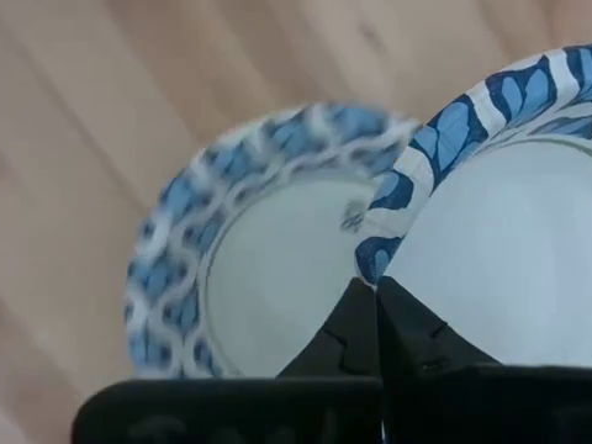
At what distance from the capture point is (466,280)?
0.159 meters

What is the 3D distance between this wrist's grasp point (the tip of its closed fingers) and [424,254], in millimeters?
53

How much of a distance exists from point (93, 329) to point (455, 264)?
19.3 cm

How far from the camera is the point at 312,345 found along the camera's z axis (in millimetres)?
68

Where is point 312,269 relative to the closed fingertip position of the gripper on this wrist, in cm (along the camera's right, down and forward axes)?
(-1.0, 0.5, 9.6)

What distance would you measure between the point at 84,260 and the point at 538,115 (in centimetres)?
22.0

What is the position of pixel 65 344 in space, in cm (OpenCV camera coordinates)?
(-12.6, 6.8, 22.7)

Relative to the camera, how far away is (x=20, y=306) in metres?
0.226

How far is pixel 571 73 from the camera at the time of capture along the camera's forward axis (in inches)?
4.20

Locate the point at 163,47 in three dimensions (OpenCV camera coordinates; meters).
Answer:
(-0.066, -0.087, 0.204)

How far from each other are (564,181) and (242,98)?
6.01 inches

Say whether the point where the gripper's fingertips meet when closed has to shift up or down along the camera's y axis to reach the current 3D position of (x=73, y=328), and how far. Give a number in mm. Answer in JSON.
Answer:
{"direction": "down", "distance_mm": 39}

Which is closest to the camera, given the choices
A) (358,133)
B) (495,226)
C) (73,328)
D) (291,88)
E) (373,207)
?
(373,207)

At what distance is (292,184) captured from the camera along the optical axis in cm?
19.4

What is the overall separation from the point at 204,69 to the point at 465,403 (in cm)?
19.8

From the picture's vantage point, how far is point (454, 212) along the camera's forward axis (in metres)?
0.149

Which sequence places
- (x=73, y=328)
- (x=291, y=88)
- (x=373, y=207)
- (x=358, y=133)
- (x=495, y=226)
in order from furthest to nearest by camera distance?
(x=73, y=328) > (x=291, y=88) > (x=358, y=133) > (x=495, y=226) > (x=373, y=207)

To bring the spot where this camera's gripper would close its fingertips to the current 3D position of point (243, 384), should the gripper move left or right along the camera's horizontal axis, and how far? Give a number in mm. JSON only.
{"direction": "left", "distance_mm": 23}

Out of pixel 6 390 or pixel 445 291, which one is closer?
pixel 445 291

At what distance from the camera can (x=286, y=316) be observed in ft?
0.680

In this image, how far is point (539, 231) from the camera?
16.1 cm

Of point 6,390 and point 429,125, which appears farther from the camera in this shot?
point 6,390

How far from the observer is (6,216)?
0.719 ft

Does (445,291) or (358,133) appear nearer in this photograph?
(445,291)

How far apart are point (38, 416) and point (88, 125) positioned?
0.165m

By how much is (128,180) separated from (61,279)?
66 millimetres

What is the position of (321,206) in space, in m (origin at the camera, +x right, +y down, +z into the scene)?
(0.013, -0.008, 0.197)
